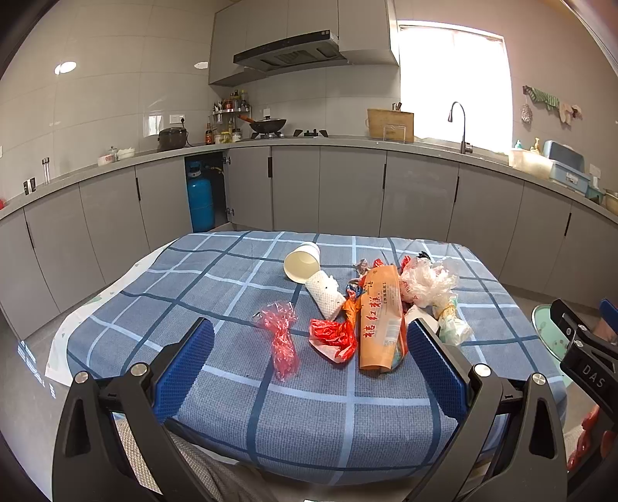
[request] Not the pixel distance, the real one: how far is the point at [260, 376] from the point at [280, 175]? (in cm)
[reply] That's roughly 153.3 cm.
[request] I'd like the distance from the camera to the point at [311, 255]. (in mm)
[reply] Its depth is about 446 mm.
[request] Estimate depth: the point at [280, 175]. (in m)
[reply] Roughly 1.621 m from the viewpoint.
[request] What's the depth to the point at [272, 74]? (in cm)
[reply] It's about 182.4 cm away.
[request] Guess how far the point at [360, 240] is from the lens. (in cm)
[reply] It's roughly 64.1 cm from the lens.
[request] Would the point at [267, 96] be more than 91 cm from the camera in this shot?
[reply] Yes.
